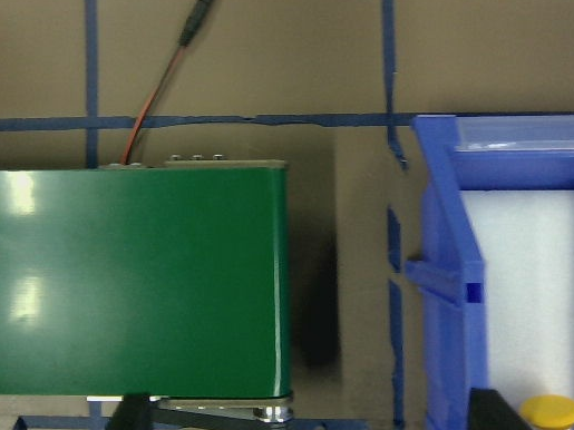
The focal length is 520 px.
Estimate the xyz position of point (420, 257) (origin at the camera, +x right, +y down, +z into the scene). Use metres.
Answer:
(0.104, 0.033, 0.407)

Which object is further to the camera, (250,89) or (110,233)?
(250,89)

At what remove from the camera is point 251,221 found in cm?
33.9

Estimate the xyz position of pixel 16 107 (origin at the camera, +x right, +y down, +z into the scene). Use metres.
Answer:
(-0.219, -0.087, 0.412)

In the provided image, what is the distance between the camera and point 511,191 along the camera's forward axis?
0.376 meters

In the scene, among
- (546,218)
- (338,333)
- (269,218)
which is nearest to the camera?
(269,218)

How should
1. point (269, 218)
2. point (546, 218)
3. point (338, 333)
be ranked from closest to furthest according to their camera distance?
point (269, 218) → point (546, 218) → point (338, 333)

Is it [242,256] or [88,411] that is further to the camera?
[88,411]

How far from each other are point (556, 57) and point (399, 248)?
19.3 centimetres

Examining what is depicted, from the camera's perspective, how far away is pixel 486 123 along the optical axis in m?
0.358

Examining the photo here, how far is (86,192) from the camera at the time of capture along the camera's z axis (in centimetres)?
34.0

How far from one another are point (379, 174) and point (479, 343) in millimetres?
174

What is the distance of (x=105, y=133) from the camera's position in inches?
16.20

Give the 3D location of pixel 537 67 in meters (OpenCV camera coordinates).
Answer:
(0.195, -0.115, 0.410)

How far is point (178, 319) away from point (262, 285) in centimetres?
6.0

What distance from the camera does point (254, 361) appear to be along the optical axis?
1.111 feet

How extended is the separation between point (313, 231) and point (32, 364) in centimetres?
22.1

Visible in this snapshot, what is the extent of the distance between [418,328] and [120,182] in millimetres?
249

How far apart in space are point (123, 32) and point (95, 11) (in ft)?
0.094

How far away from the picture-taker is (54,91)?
412mm

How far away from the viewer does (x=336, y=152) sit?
410 mm

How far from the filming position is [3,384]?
1.113 feet
